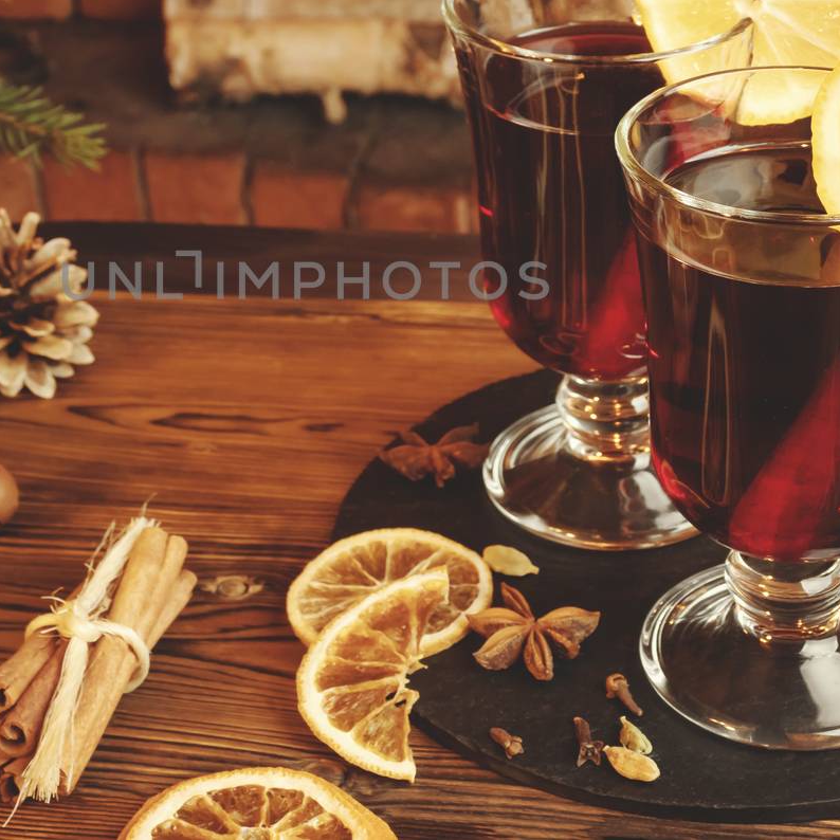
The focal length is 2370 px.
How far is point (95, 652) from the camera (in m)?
0.539
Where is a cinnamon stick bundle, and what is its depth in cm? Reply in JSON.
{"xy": [80, 673], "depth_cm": 53.2}
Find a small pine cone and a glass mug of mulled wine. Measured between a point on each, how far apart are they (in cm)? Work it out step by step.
Small pine cone: pixel (13, 311), depth: about 66.4 cm
Glass mug of mulled wine: pixel (798, 417), depth: about 49.7 cm
Gap in the image plane: about 18.6 cm
Depth gap = 66.4 - 49.7 = 16.7 cm
Straight-line distance = sqrt(gap in the image plane^2 + depth gap^2) = sqrt(18.6^2 + 16.7^2) = 25.0 cm
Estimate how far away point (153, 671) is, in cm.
55.1
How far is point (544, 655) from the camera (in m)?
0.535
